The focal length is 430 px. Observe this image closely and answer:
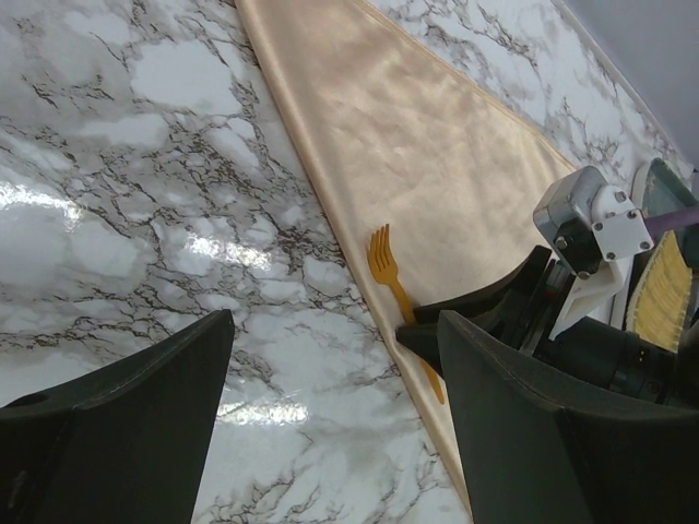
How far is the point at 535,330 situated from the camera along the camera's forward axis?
0.229 m

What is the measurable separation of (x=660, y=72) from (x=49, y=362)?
0.719 metres

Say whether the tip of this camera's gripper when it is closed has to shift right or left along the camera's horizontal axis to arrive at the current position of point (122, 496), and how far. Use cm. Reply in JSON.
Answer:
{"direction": "left", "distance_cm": 3.7}

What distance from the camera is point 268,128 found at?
26.4 centimetres

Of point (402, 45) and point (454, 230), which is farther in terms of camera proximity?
point (454, 230)

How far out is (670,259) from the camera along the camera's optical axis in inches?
24.45

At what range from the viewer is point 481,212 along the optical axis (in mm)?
393

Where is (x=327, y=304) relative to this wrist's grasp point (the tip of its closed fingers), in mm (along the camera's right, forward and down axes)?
(-11, 151, 7)

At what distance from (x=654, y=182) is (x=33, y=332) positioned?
0.744 meters

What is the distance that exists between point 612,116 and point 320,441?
536mm

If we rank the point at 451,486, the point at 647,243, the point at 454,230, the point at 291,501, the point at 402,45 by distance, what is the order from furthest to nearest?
1. the point at 451,486
2. the point at 454,230
3. the point at 402,45
4. the point at 291,501
5. the point at 647,243

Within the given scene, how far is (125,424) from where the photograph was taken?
0.263 ft

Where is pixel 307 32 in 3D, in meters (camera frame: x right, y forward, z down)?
(-0.029, 0.274, -0.152)

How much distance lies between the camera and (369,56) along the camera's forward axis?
1.000ft

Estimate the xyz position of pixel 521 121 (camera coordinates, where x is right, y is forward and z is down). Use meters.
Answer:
(0.167, 0.419, -0.144)

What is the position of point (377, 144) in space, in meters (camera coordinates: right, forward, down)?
(0.018, 0.315, -0.090)

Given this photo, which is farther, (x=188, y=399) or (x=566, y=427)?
(x=188, y=399)

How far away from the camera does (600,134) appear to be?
0.527m

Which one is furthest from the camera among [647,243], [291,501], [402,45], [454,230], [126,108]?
[454,230]

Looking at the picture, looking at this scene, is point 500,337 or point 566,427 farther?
point 500,337

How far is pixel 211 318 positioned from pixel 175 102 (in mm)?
152

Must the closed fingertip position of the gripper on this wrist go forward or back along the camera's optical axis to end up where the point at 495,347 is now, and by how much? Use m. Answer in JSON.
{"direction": "back", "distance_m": 0.043}

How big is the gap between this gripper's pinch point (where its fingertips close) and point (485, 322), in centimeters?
12.7

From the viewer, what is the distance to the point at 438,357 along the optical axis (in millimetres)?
313

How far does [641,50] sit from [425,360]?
49.5cm

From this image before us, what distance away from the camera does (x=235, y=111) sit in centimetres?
25.1
